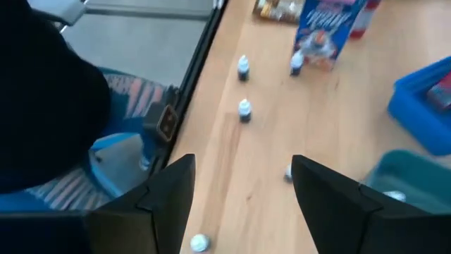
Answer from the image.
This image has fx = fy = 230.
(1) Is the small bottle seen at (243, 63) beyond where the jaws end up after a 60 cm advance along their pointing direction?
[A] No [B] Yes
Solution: [A]
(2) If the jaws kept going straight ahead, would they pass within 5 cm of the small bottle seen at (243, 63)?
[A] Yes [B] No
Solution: [A]
